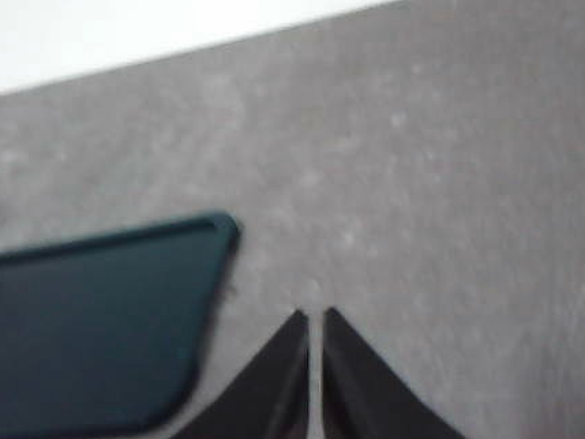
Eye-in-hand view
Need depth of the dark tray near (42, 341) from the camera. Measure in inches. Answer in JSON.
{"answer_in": 15}

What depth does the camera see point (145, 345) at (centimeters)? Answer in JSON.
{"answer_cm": 34}

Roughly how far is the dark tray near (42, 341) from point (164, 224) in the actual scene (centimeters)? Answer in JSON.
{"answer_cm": 11}

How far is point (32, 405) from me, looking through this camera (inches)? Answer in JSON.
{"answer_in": 13}

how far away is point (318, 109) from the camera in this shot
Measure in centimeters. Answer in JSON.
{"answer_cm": 51}

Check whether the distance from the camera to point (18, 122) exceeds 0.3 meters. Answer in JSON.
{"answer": true}

